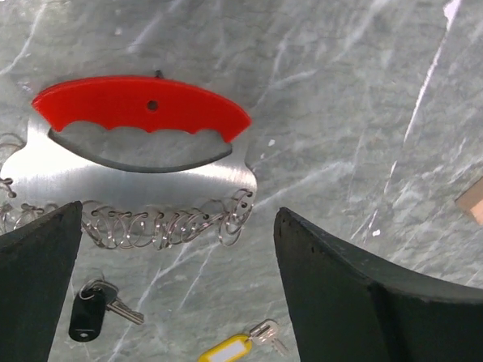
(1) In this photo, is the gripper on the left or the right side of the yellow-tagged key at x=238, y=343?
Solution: Left.
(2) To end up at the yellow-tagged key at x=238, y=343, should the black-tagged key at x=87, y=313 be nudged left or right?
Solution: Right.
